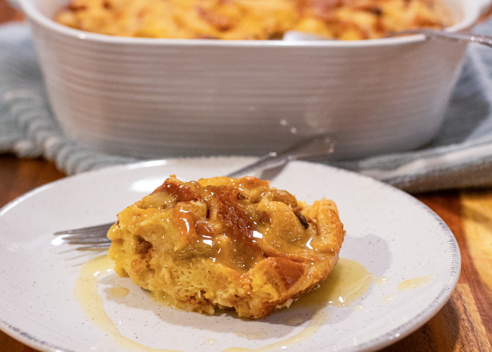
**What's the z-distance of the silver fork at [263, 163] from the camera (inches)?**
It's roughly 17.7in from the lens.

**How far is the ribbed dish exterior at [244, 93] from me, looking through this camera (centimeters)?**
About 46.7cm from the camera.

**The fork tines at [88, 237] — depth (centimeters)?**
Somewhere near 39.4cm.

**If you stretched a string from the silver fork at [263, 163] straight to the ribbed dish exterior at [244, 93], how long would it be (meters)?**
About 0.048m, straight-line.

